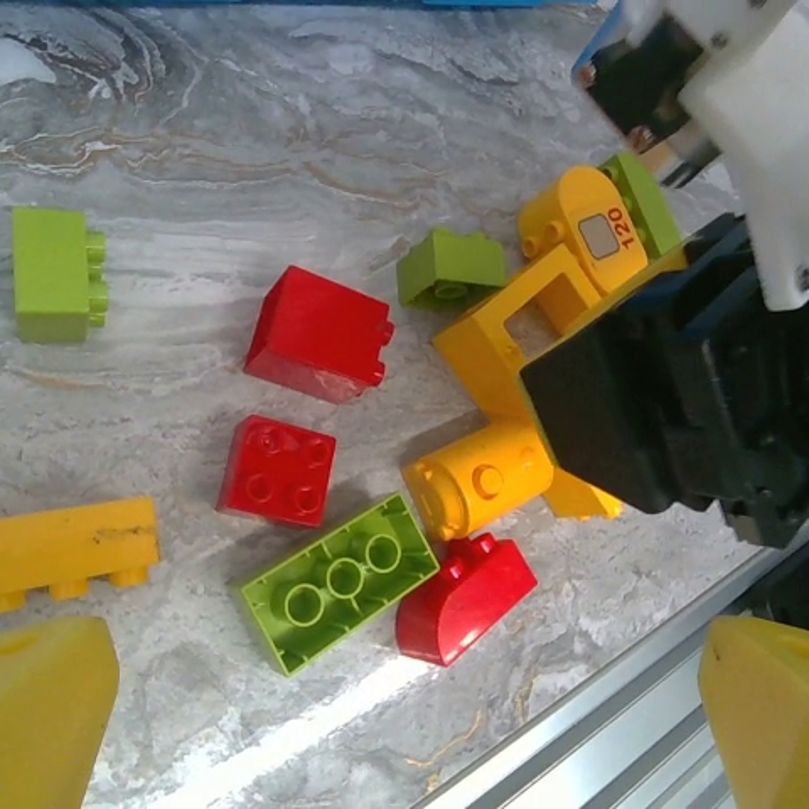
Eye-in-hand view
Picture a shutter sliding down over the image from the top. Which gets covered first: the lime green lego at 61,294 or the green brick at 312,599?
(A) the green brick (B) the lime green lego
(B) the lime green lego

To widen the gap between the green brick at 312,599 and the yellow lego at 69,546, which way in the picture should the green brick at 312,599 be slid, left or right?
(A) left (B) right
(B) right

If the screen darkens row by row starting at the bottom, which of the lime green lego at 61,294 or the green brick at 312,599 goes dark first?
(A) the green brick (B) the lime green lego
(A) the green brick

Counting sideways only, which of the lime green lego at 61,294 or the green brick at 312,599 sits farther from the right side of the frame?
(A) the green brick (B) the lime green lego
(B) the lime green lego

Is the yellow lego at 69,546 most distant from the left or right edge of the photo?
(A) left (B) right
(B) right

